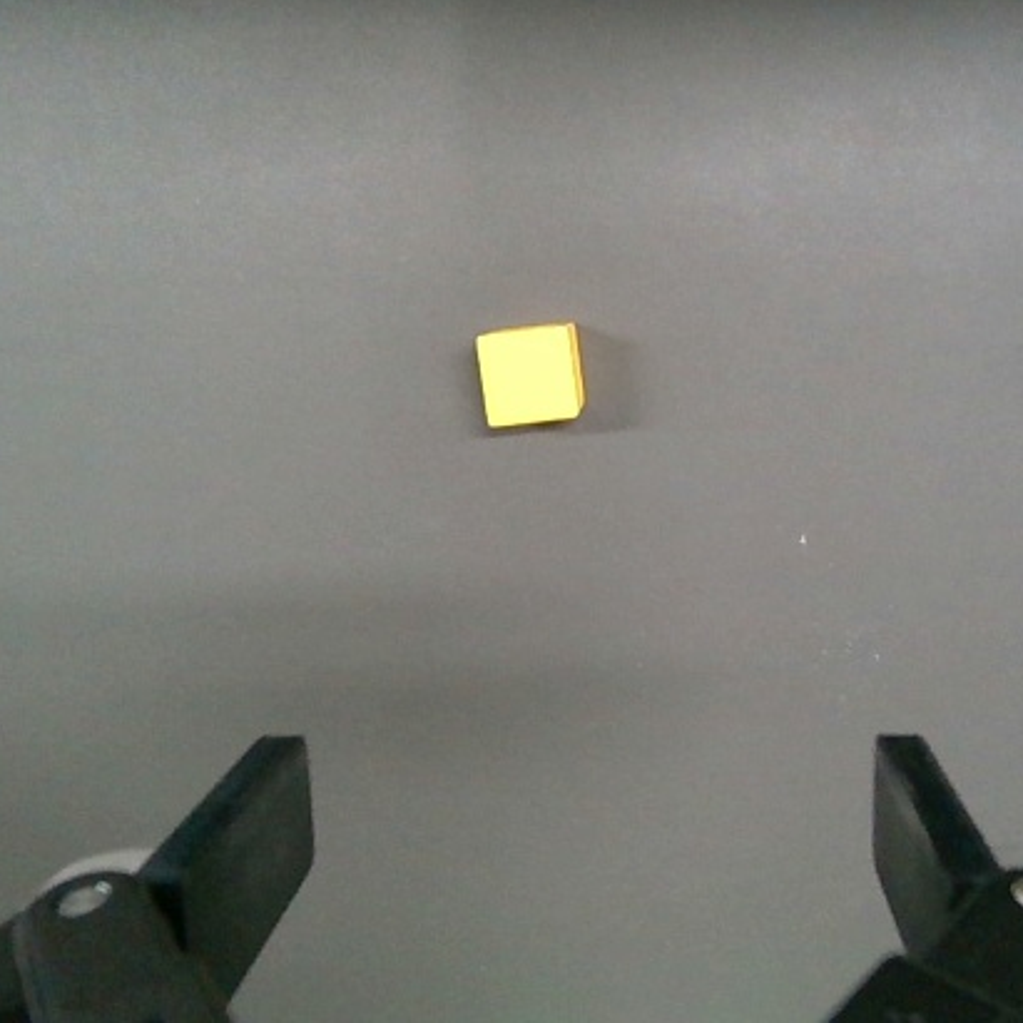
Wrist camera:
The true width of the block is 55 mm.
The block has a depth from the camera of 517 mm.
